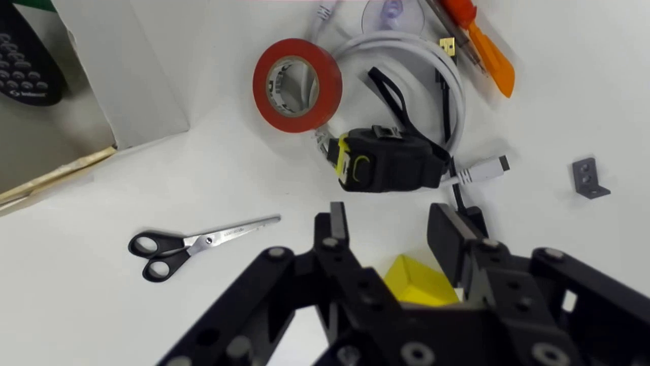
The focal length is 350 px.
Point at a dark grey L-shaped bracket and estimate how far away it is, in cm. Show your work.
Pixel: (588, 177)
Opposite edges: (578, 159), (595, 198)
Span in the image = sqrt((595 - 578)**2 + (198 - 159)**2) = 43 px
True span ~ 3.3 cm
Depth = focal length * true span / span in the image = 350 * 3.3 / 43 = 26.9 cm
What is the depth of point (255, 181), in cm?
30.5
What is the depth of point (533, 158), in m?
0.28
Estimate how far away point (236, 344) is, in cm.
8.1
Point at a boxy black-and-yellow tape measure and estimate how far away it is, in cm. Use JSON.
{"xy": [390, 160], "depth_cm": 21.6}
